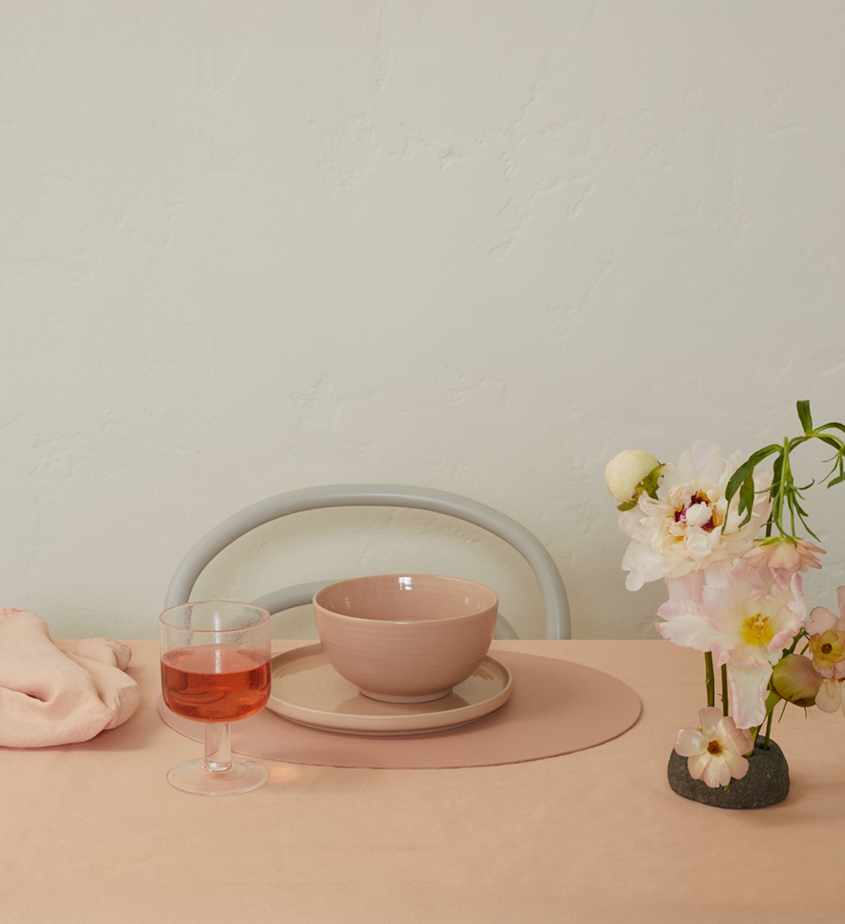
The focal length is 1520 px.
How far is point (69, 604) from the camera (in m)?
1.95
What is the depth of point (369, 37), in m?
1.83
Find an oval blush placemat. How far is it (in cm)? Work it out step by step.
Pixel: (480, 743)
Endpoints: (173, 728), (639, 706)
Apparent size = √((639 - 173)² + (728 - 706)²) = 467 px
Physical size ≈ 38.7 cm
Depth = focal length · physical size / apparent size = 1520 · 38.7 / 467 = 126.0 cm
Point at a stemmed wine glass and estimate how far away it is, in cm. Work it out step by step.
Pixel: (216, 687)
Endpoints: (214, 600), (218, 793)
Apparent size = √((218 - 214)² + (793 - 600)²) = 193 px
Physical size ≈ 15.1 cm
Depth = focal length · physical size / apparent size = 1520 · 15.1 / 193 = 118.9 cm
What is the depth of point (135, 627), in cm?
195.1
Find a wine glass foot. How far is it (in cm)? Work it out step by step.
Pixel: (218, 778)
Endpoints: (167, 779), (268, 775)
Apparent size = √((268 - 167)² + (779 - 775)²) = 101 px
Physical size ≈ 7.8 cm
Depth = focal length · physical size / apparent size = 1520 · 7.8 / 101 = 117.4 cm
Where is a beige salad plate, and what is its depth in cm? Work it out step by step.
Pixel: (376, 717)
Endpoints: (270, 693), (503, 704)
Apparent size = √((503 - 270)² + (704 - 693)²) = 233 px
Physical size ≈ 20.0 cm
Depth = focal length · physical size / apparent size = 1520 · 20.0 / 233 = 130.5 cm
